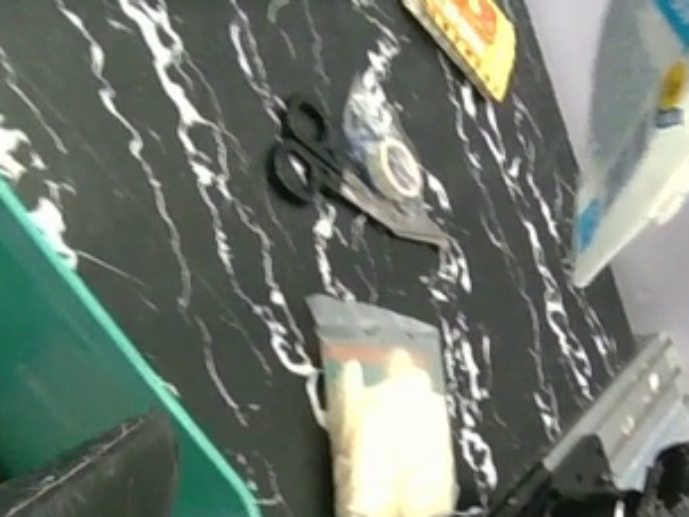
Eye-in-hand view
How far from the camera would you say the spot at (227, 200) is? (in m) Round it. 0.44
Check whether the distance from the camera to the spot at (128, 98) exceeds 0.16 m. yes
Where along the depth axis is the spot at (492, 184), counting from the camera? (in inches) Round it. 25
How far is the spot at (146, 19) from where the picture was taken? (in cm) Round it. 43
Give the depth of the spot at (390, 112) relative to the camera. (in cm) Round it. 55
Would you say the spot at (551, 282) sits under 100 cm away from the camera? yes
